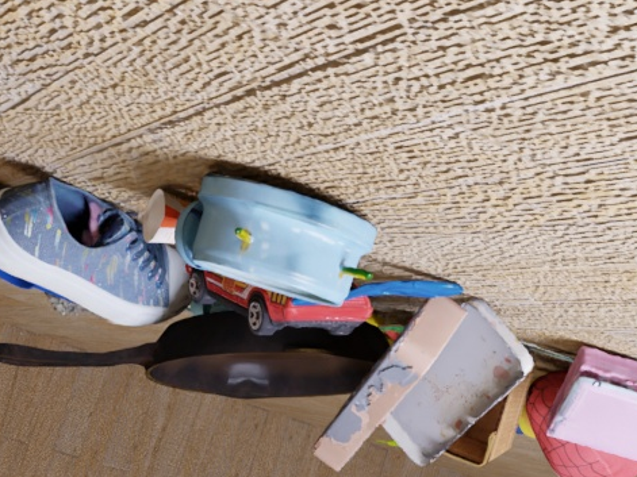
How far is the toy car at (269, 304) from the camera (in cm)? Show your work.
Opposite edges: (190, 290), (370, 318)
Physical size across the view ≈ 14.3 cm
Size in pixels = √((370 − 190)² + (318 − 290)²) = 182 px
Focal length ≈ 1240 px
Distance from the camera = focal length × physical size ÷ size in pixels = 1240 × 14.3 ÷ 182 = 97.4 cm
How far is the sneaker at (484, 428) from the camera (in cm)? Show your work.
Opposite edges: (373, 445), (524, 397)
Physical size across the view ≈ 18.8 cm
Size in pixels = √((524 − 373)² + (445 − 397)²) = 158 px
Distance from the camera = focal length × physical size ÷ size in pixels = 1240 × 18.8 ÷ 158 = 147.5 cm
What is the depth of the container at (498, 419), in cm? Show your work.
Opposite edges: (450, 457), (530, 379)
Physical size across the view ≈ 10.0 cm
Size in pixels = √((530 − 450)² + (457 − 379)²) = 112 px
Distance from the camera = focal length × physical size ÷ size in pixels = 1240 × 10.0 ÷ 112 = 110.7 cm
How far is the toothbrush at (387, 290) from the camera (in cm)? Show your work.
Opposite edges: (293, 298), (463, 290)
Physical size across the view ≈ 12.3 cm
Size in pixels = √((463 − 293)² + (298 − 290)²) = 170 px
Distance from the camera = focal length × physical size ÷ size in pixels = 1240 × 12.3 ÷ 170 = 89.7 cm
